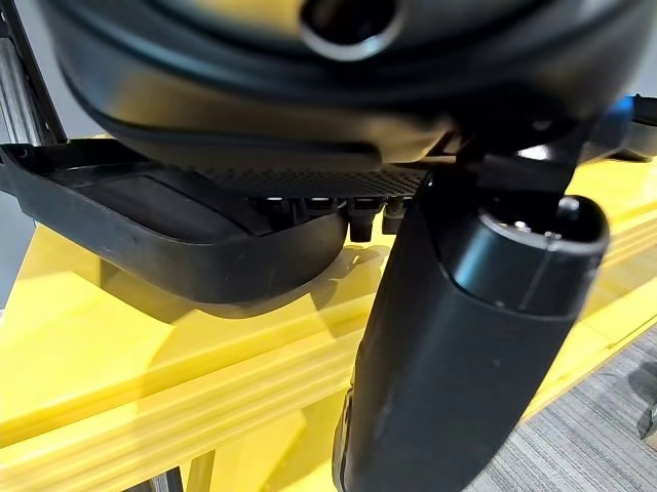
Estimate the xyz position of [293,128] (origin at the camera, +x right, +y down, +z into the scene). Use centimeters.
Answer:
(-0.8, -2.1, 5.0)

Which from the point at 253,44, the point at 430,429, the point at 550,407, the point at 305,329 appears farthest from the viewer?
the point at 550,407

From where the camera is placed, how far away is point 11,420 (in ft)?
0.30

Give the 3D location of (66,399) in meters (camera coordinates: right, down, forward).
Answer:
(-0.087, 0.044, 0.096)

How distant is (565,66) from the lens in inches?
1.60

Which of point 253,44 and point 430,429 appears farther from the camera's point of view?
point 430,429

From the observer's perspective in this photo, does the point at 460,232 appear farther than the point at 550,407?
No

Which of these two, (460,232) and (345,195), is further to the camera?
(345,195)

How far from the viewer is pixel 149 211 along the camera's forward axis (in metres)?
0.12

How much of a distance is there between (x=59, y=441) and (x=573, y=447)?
864 millimetres

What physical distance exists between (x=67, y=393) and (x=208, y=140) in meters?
0.10

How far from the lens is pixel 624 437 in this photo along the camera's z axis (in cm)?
65.8

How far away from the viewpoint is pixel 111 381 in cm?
10.0

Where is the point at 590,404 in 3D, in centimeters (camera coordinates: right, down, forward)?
(58.0, 33.9, 71.3)

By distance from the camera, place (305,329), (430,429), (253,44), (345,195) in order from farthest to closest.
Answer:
(305,329), (345,195), (430,429), (253,44)

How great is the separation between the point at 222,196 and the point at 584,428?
2.925 feet

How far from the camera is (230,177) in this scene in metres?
0.07

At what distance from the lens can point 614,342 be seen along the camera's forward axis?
0.54m

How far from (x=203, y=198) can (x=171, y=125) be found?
0.08 m

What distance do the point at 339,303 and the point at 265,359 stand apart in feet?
0.12

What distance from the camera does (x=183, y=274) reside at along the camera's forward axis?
10.2 cm

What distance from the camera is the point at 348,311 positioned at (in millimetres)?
130

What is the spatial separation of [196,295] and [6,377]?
0.220ft
